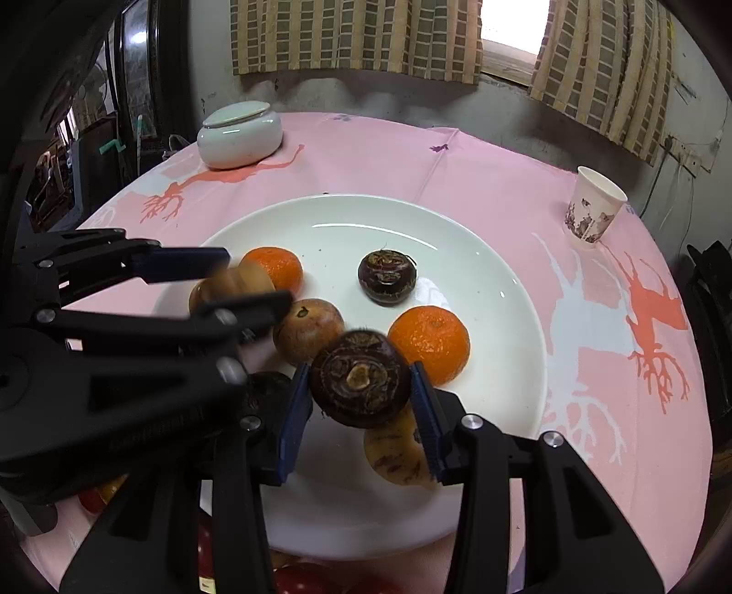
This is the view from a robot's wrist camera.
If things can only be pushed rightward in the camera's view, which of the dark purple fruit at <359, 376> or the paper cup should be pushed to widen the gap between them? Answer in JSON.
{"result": "the paper cup"}
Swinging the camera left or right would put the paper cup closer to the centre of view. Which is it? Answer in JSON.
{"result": "right"}
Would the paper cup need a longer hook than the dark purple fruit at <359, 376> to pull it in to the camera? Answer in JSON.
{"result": "yes"}
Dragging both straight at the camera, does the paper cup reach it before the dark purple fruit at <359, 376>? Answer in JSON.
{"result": "no"}
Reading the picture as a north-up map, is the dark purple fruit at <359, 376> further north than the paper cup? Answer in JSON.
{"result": "no"}
